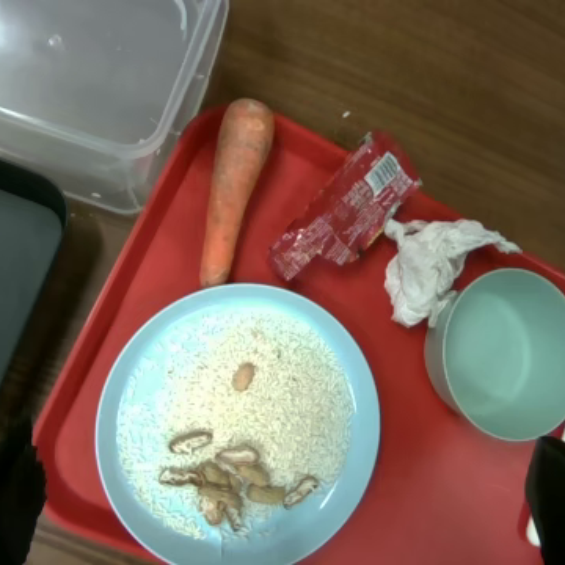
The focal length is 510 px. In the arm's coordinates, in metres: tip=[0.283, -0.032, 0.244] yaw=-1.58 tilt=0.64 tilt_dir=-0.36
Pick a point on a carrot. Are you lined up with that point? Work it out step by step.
Carrot: at (247, 123)
Where the gripper would land if it went straight down: (188, 385)
Gap right in the image ~ 0.028 m
Gap up in the image ~ 0.169 m
Image right, in the arm's axes = (cos(yaw), sin(yaw)) = (cos(-1.58), sin(-1.58)) = (-0.009, -1.000)
Image up, in the arm's axes = (-sin(yaw), cos(yaw)) = (1.000, -0.009)
Move = gap right * image right + gap up * image up = 0.028 * (-0.009, -1.000) + 0.169 * (1.000, -0.009) = (0.169, -0.030) m
Goal = tip + move = (0.283, -0.032) + (0.169, -0.030) = (0.452, -0.062) m
Distance to move = sqrt(0.169**2 + (-0.030)**2) = 0.172 m
Lined up (within 0.02 m)? 0.172 >= 0.02, so no
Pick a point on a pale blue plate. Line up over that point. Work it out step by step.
Pale blue plate: at (309, 523)
Where the gripper would land if it went straight down: (188, 385)
Gap right in the image ~ 0.083 m
Gap up in the image ~ -0.091 m
Image right, in the arm's axes = (cos(yaw), sin(yaw)) = (cos(-1.58), sin(-1.58)) = (-0.009, -1.000)
Image up, in the arm's axes = (-sin(yaw), cos(yaw)) = (1.000, -0.009)
Move = gap right * image right + gap up * image up = 0.083 * (-0.009, -1.000) + (-0.091) * (1.000, -0.009) = (-0.092, -0.082) m
Goal = tip + move = (0.283, -0.032) + (-0.092, -0.082) = (0.191, -0.114) m
Distance to move = sqrt((-0.092)**2 + (-0.082)**2) = 0.123 m
Already lined up (within 0.02 m)? 0.123 >= 0.02, so no
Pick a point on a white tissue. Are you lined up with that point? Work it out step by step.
White tissue: at (435, 244)
Where the gripper would land if it went straight down: (188, 385)
Gap right in the image ~ 0.169 m
Gap up in the image ~ 0.101 m
Image right, in the arm's axes = (cos(yaw), sin(yaw)) = (cos(-1.58), sin(-1.58)) = (-0.009, -1.000)
Image up, in the arm's axes = (-sin(yaw), cos(yaw)) = (1.000, -0.009)
Move = gap right * image right + gap up * image up = 0.169 * (-0.009, -1.000) + 0.101 * (1.000, -0.009) = (0.099, -0.170) m
Goal = tip + move = (0.283, -0.032) + (0.099, -0.170) = (0.382, -0.202) m
Distance to move = sqrt(0.099**2 + (-0.170)**2) = 0.197 m
Lined up (within 0.02 m)? 0.197 >= 0.02, so no
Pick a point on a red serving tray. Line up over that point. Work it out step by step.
Red serving tray: at (443, 510)
Where the gripper would land if it went straight down: (188, 385)
Gap right in the image ~ 0.190 m
Gap up in the image ~ -0.093 m
Image right, in the arm's axes = (cos(yaw), sin(yaw)) = (cos(-1.58), sin(-1.58)) = (-0.009, -1.000)
Image up, in the arm's axes = (-sin(yaw), cos(yaw)) = (1.000, -0.009)
Move = gap right * image right + gap up * image up = 0.190 * (-0.009, -1.000) + (-0.093) * (1.000, -0.009) = (-0.095, -0.189) m
Goal = tip + move = (0.283, -0.032) + (-0.095, -0.189) = (0.188, -0.221) m
Distance to move = sqrt((-0.095)**2 + (-0.189)**2) = 0.212 m
Already lined up (within 0.02 m)? 0.212 >= 0.02, so no
